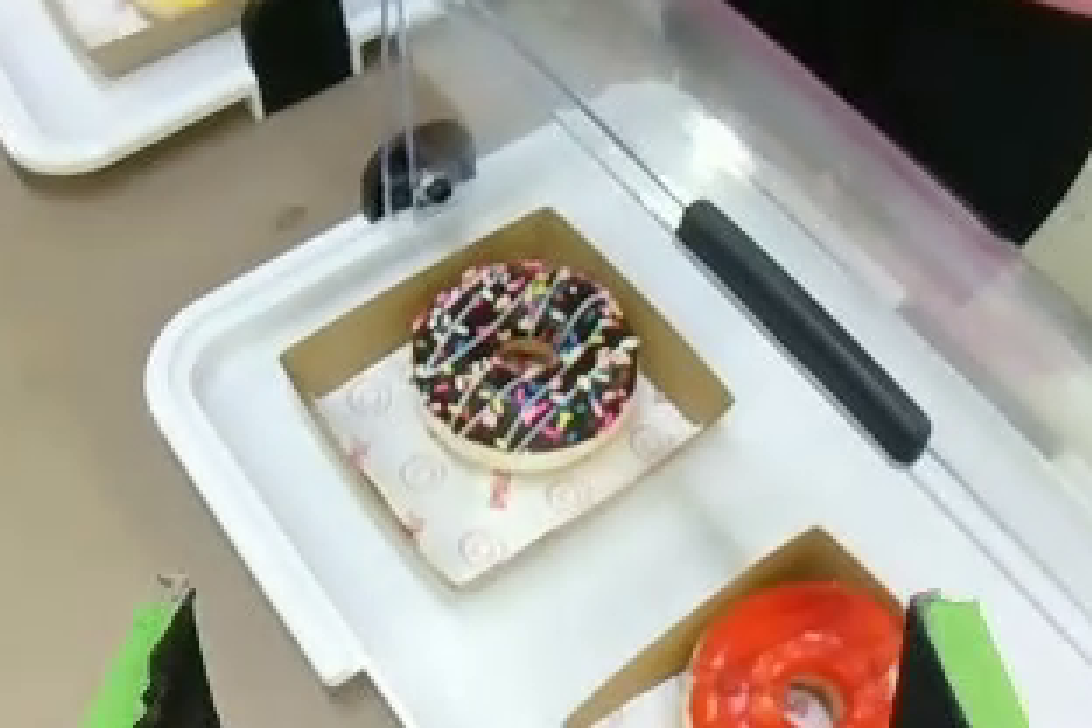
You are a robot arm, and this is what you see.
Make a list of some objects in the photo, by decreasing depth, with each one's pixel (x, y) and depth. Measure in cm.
- brown cardboard box: [316, 365], 52.8 cm
- chocolate sprinkle donut: [537, 358], 52.0 cm

